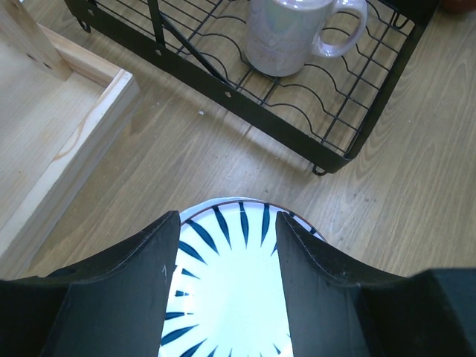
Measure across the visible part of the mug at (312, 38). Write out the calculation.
True size ≈ 13.1 cm
Edge pixels: (246, 38), (359, 38)
Apparent size = 359 − 246 = 113 px
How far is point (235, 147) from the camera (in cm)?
37.3
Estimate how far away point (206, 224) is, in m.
0.30
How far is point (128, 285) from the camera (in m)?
0.08
